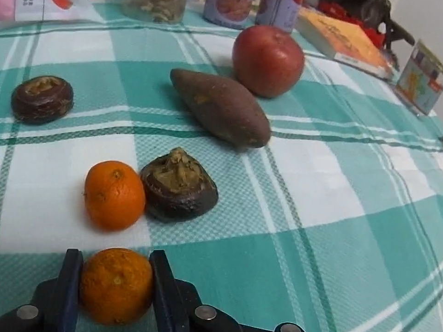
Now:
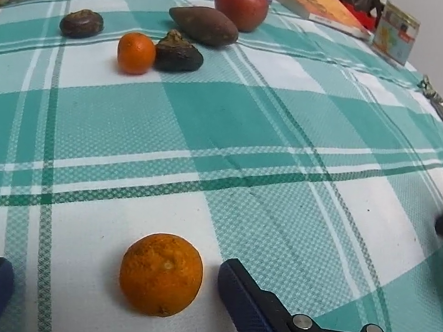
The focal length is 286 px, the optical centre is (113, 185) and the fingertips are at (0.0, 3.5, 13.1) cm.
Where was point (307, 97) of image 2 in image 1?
[346, 233]
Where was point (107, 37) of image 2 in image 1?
[76, 125]
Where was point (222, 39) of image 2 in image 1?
[247, 141]
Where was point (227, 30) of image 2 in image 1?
[257, 131]
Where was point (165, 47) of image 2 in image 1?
[162, 191]
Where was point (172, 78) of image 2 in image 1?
[167, 231]
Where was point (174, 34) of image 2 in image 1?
[178, 162]
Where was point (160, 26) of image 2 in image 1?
[156, 95]
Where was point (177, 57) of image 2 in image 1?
[180, 209]
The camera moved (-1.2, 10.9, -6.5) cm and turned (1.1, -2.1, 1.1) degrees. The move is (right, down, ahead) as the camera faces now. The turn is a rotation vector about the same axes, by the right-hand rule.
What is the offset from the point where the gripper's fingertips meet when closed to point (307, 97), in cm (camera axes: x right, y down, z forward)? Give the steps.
Match in image 1: (346, 233)
Lens distortion: too large to triangulate
Depth by eye ~ 20.1 cm
Right of the camera ~ 17.1 cm
Down from the camera ~ -7.7 cm
From the fingertips = (right, down, depth) - fingertips = (17.1, -7.7, 20.1) - (0.0, 3.5, 13.1) = (17.1, -11.2, 7.0) cm
Between the fingers? no
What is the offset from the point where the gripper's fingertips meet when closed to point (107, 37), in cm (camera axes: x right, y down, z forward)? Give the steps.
Match in image 1: (76, 125)
Lens distortion: too large to triangulate
Depth by eye ~ 25.2 cm
Right of the camera ~ -0.6 cm
Down from the camera ~ -14.3 cm
From the fingertips = (right, down, depth) - fingertips = (-0.6, -14.3, 25.2) - (0.0, 3.5, 13.1) = (-0.6, -17.8, 12.1) cm
Between the fingers? no
